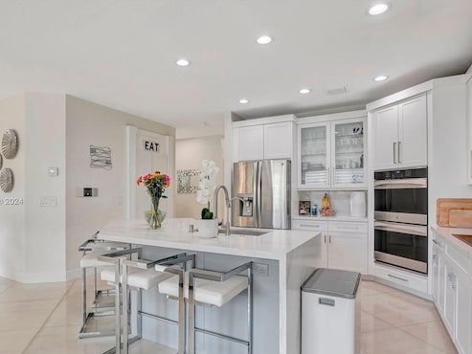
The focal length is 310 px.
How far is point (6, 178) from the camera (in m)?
4.316
